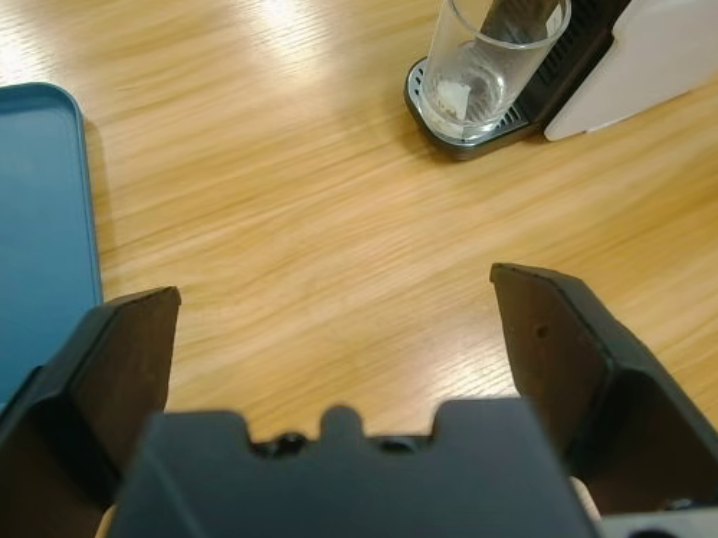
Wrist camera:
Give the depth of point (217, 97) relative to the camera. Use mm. Maybe 346 millimeters.
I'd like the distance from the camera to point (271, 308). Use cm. Maybe 29.0 centimeters.
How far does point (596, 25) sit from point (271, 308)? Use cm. roughly 25.8 centimeters
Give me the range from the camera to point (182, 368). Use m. I'd estimate 0.267 meters.
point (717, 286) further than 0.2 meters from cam yep
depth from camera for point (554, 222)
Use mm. I'd say 347 millimeters.
